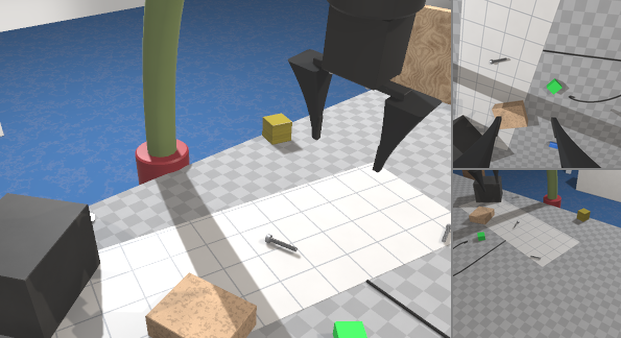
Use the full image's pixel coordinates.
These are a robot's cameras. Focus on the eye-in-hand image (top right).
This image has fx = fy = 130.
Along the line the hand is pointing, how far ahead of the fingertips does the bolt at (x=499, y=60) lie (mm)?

190 mm

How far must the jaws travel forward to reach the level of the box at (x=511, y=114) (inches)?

6.0 in

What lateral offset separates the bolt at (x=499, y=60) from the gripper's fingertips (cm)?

left 6.9 cm

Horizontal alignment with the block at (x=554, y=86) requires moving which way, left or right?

right

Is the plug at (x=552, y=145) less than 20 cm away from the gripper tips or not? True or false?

false

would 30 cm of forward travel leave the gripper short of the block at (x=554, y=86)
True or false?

false

